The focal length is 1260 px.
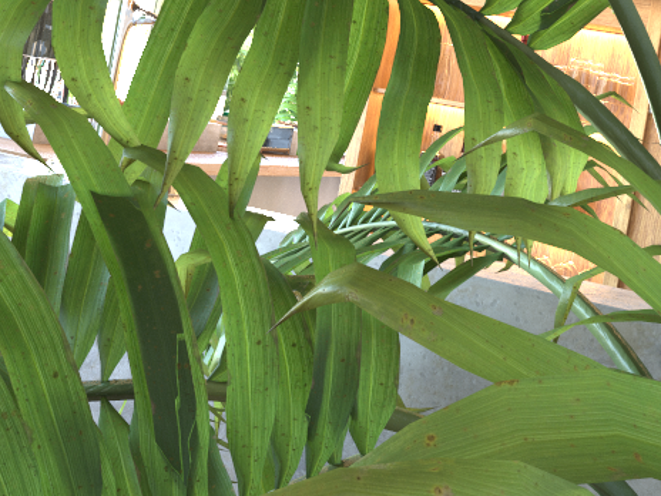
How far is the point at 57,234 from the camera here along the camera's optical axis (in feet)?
4.28

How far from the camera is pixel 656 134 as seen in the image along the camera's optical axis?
4367 mm

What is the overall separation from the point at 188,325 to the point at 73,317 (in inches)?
16.3

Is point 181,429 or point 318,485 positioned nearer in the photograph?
point 318,485

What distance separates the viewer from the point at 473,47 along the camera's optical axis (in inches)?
41.1

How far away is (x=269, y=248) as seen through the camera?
2.73 m

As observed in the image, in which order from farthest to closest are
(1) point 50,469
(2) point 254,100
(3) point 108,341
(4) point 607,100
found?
(4) point 607,100 > (3) point 108,341 > (2) point 254,100 > (1) point 50,469

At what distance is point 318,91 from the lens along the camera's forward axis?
0.93m

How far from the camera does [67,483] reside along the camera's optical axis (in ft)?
2.65

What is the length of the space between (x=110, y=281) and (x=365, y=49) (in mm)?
378

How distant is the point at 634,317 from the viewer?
727 millimetres

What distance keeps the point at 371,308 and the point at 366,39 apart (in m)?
0.63

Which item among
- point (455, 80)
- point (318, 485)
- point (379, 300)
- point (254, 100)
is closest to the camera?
point (318, 485)

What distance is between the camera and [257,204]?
7543 mm

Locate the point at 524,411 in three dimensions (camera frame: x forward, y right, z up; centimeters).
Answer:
(37, 6, -5)

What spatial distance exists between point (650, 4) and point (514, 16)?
10.9 ft

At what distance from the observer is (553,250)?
476cm

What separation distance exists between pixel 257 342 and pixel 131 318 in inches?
3.6

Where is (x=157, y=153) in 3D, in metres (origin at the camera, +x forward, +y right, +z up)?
(0.98, -0.13, 0.07)

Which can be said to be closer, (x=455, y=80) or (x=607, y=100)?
(x=607, y=100)

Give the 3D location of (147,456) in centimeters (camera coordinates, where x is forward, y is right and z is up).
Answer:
(84, -11, -13)

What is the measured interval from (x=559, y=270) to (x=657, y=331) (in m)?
2.17

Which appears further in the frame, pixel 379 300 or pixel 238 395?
pixel 238 395
